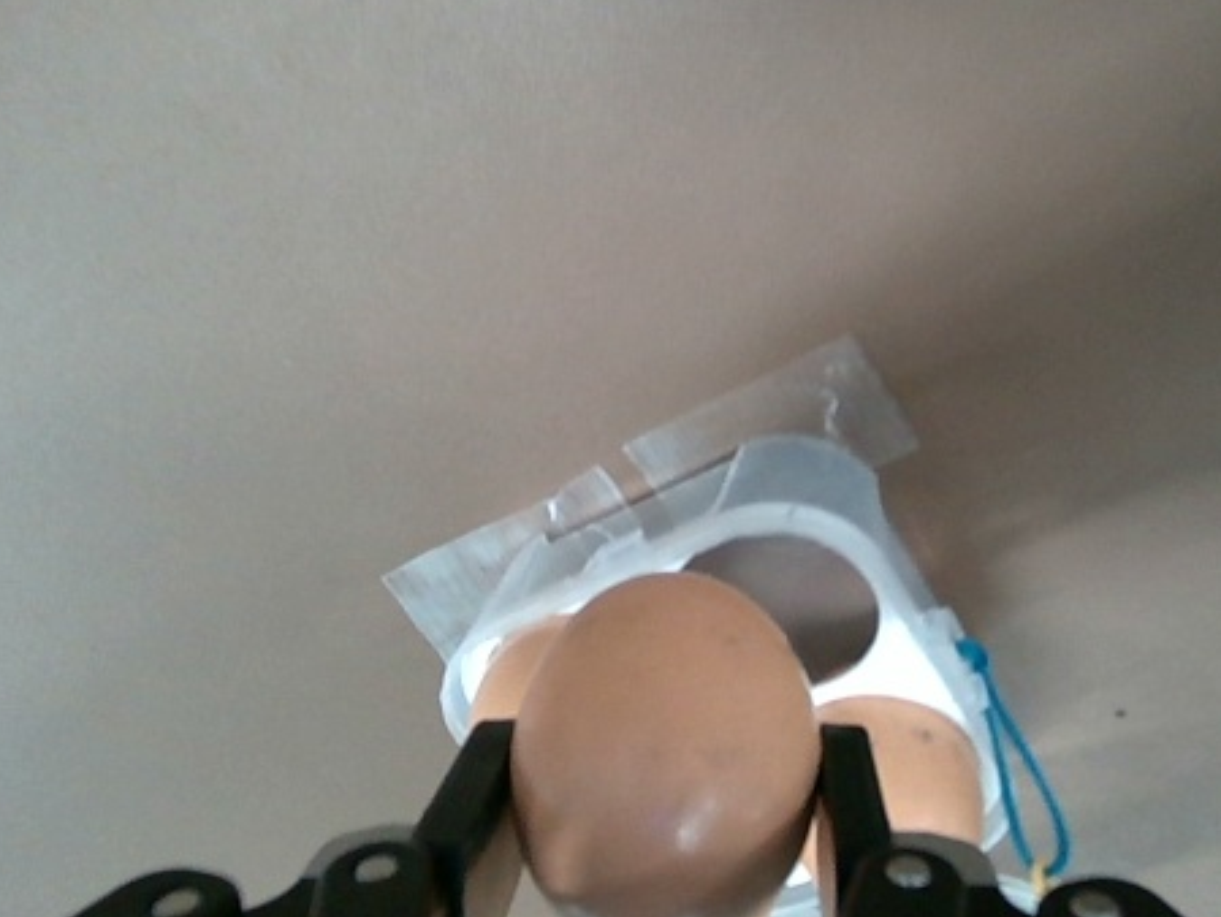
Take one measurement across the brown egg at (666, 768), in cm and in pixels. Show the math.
Actual size ≈ 4.1 cm
Edge pixels: (513, 738), (813, 798)
Size in the image = √((813 − 513)² + (798 − 738)²) = 306 px
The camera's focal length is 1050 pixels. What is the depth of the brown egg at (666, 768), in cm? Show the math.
Distance from the camera = focal length × actual size / size in the image = 1050 × 4.1 / 306 = 14.1 cm
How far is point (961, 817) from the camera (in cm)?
20.7
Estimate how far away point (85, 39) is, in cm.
20.7
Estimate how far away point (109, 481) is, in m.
0.26
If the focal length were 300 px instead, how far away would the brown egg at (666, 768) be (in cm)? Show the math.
Distance from the camera = focal length × actual size / size in the image = 300 × 4.1 / 306 = 4.0 cm
